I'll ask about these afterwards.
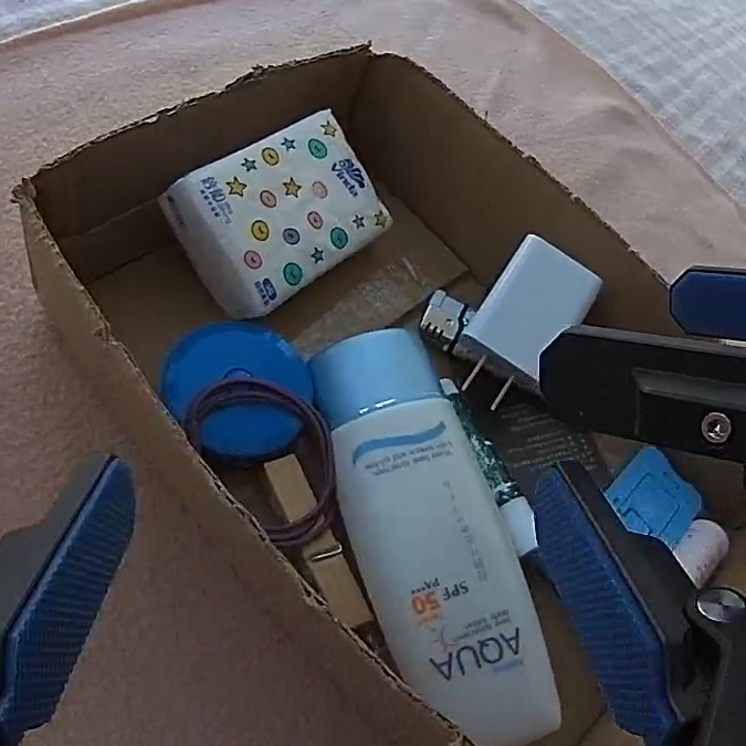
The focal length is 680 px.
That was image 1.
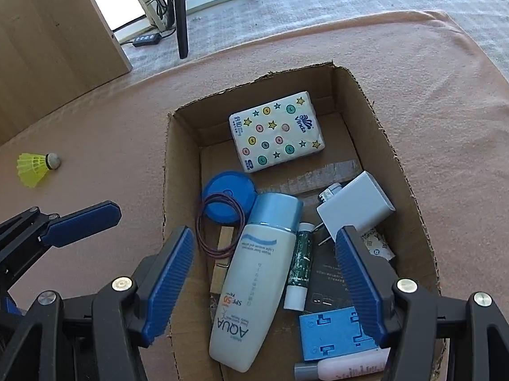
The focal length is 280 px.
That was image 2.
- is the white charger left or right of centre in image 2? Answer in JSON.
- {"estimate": "right"}
